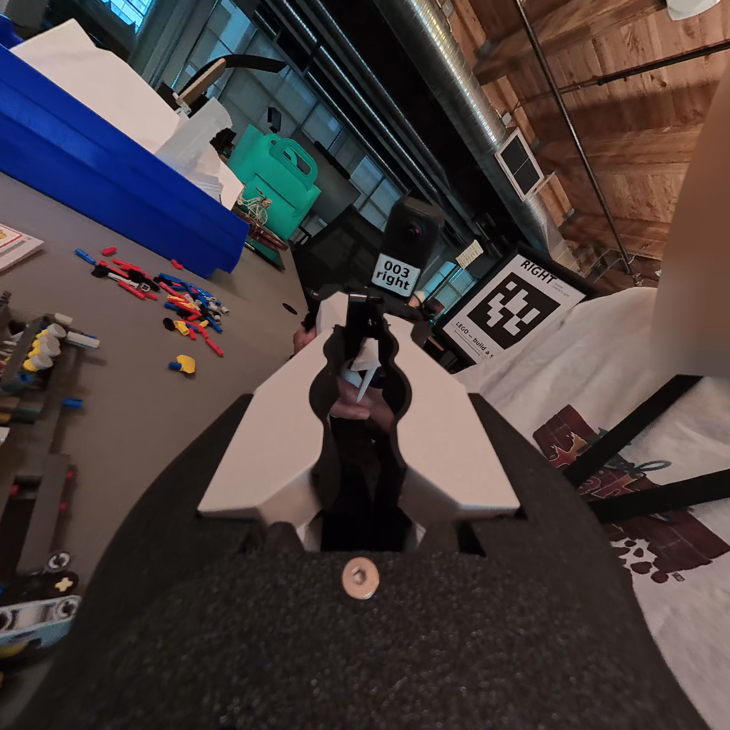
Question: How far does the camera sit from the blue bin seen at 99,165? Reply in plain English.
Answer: It's about 32.0 cm away.

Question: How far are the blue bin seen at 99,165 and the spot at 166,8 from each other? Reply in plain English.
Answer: roughly 699.3 cm

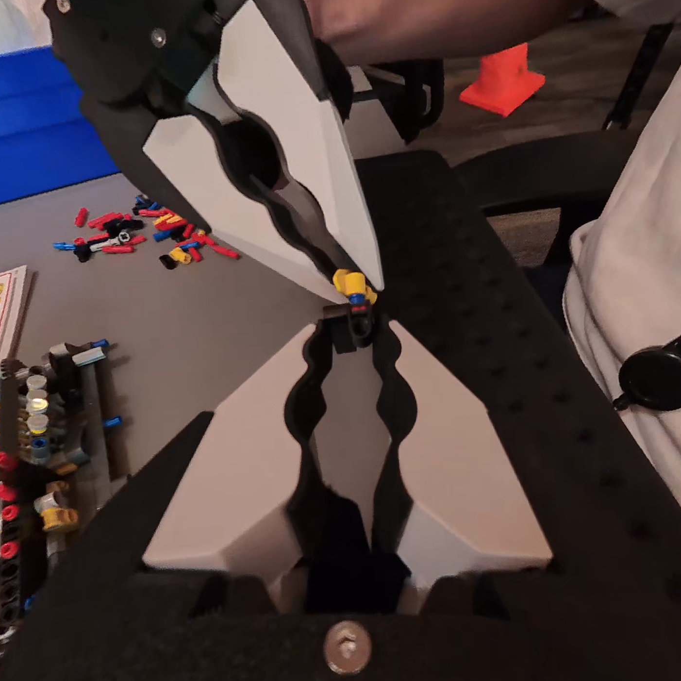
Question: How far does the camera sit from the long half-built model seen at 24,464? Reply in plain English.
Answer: It's about 18.0 cm away.

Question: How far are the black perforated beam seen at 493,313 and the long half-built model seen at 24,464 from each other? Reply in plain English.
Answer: roughly 24.9 cm

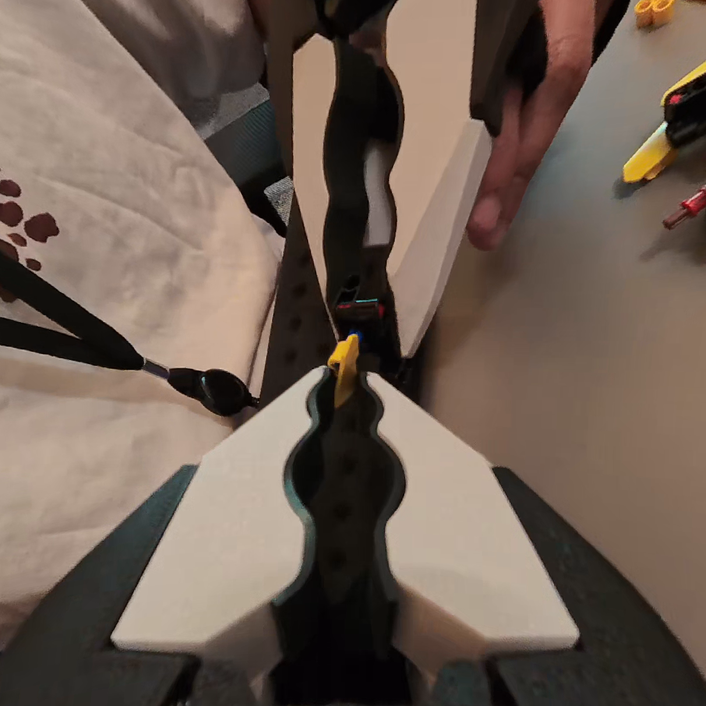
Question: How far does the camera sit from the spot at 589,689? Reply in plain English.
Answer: It's about 5.2 cm away.

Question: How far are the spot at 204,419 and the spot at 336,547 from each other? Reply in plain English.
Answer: roughly 13.1 cm

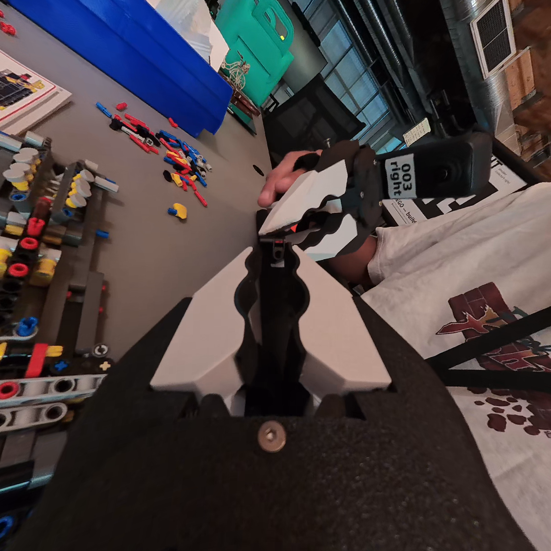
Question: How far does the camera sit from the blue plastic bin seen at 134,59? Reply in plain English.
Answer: It's about 30.6 cm away.

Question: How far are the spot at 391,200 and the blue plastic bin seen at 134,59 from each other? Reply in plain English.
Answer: roughly 70.1 cm

